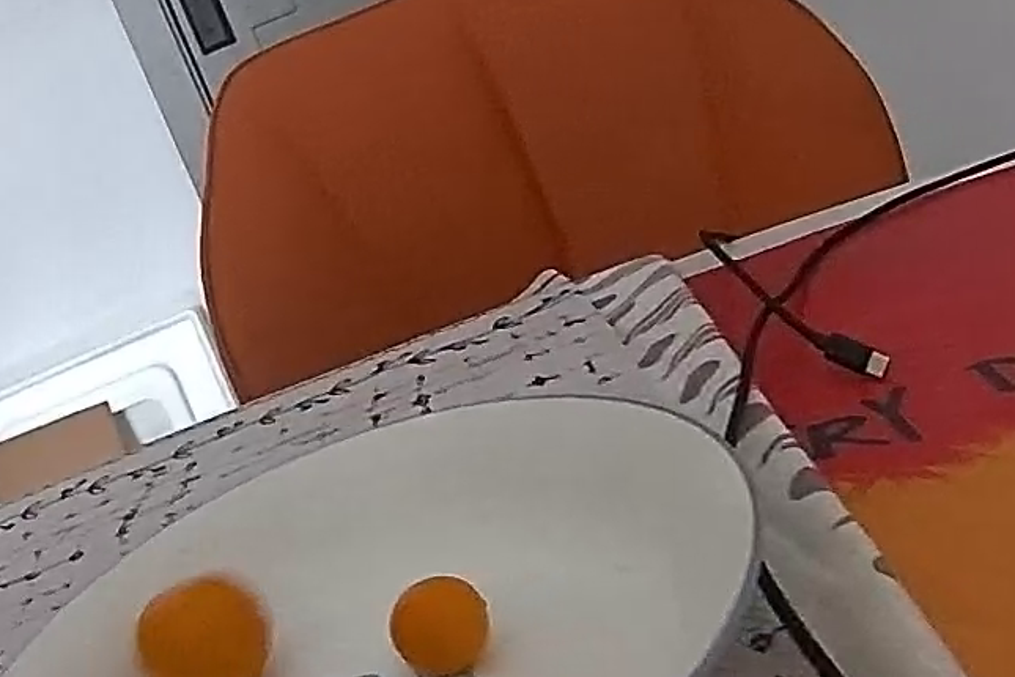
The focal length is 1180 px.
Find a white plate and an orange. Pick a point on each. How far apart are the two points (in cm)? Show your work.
White plate: at (605, 526), depth ≈ 30.0 cm
Orange: at (203, 633), depth ≈ 30.5 cm
Offset across the image ≈ 10.8 cm
Depth offset = 30.5 - 30.0 = 0.5 cm
Straight-line distance = sqrt(offset across the image^2 + depth offset^2) = sqrt(10.8^2 + 0.5^2) = 10.8 cm
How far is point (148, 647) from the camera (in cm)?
30.7
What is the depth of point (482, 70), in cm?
79.7
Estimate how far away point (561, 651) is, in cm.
28.2
